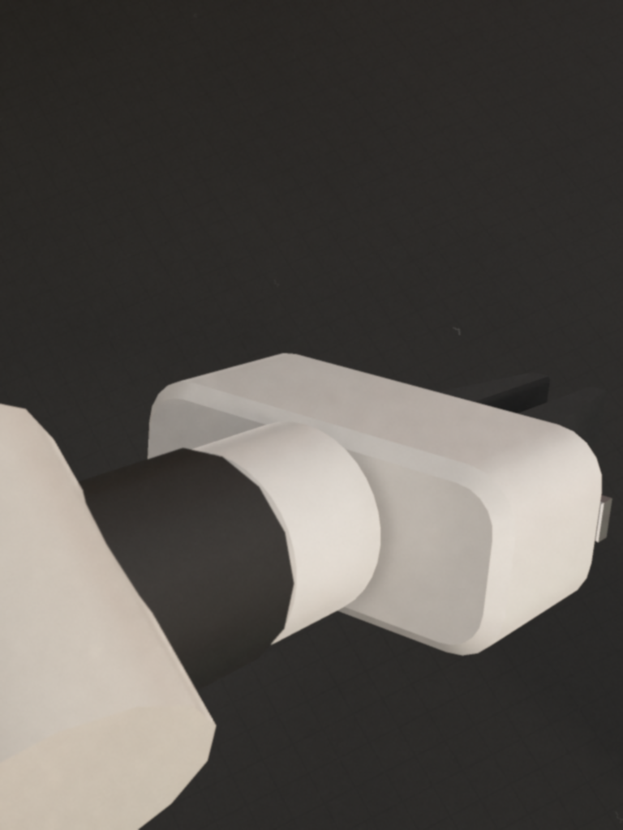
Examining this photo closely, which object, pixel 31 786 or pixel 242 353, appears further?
pixel 242 353

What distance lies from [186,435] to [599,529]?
0.368 feet

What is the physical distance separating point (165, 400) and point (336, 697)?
7.92 inches

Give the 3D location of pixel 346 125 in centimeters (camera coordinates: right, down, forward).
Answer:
(1.7, -14.0, 71.7)

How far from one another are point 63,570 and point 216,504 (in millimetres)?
56

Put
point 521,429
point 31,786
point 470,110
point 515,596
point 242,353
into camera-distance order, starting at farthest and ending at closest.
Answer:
point 470,110
point 242,353
point 521,429
point 515,596
point 31,786

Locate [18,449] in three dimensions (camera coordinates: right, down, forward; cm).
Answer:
(-5.7, 0.7, 29.1)

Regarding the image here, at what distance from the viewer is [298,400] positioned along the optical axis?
1.277 ft

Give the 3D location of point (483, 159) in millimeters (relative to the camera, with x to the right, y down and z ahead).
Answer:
(81, -121, 703)

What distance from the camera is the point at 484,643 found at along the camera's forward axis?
35.7 cm

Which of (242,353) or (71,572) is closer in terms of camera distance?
(71,572)

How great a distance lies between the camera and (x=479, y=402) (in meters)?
0.458

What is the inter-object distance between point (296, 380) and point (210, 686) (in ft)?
0.643

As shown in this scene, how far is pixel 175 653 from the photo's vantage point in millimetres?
303

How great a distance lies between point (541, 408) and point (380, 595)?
0.110m

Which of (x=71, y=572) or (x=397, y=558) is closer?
(x=71, y=572)

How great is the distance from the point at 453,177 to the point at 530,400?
236 millimetres

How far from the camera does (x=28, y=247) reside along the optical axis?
681 mm

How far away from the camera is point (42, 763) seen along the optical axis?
0.834ft

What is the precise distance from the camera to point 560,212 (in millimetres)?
684

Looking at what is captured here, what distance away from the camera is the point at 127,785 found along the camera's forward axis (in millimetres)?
282

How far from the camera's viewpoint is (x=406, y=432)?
371 mm

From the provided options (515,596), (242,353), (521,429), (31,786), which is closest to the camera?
(31,786)
